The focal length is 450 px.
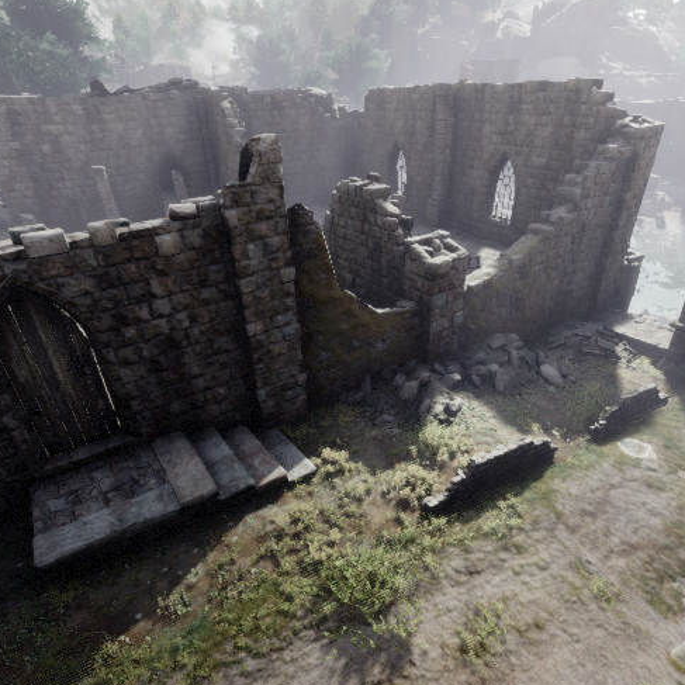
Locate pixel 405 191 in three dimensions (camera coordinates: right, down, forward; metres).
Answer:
(4.00, -9.24, 28.13)

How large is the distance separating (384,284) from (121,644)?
12.0 m

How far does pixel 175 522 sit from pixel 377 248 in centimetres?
1036

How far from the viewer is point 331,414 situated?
12624 millimetres

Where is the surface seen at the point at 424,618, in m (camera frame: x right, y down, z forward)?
(1.37, 4.60, 7.19)

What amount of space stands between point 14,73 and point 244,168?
34176 mm

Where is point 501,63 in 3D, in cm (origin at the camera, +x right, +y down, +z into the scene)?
(1676, -2900, 4759)

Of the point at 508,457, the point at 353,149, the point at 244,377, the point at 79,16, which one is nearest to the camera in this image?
the point at 508,457

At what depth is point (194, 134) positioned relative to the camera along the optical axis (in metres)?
26.8

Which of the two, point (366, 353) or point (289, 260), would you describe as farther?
point (366, 353)

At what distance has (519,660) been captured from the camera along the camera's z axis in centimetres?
656

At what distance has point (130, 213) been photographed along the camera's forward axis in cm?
2666

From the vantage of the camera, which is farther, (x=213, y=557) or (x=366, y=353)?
(x=366, y=353)

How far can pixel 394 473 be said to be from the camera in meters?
10.5

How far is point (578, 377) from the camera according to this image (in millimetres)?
14960

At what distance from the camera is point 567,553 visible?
324 inches

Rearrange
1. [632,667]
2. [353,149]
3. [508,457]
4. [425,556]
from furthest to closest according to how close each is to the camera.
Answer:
1. [353,149]
2. [508,457]
3. [425,556]
4. [632,667]

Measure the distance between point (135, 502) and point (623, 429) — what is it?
1232cm

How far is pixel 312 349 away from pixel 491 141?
1588 centimetres

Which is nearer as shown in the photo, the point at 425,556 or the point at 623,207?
the point at 425,556

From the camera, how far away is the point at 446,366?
14.5 metres

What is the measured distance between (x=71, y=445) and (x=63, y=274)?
13.0 feet

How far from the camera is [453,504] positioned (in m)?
9.60
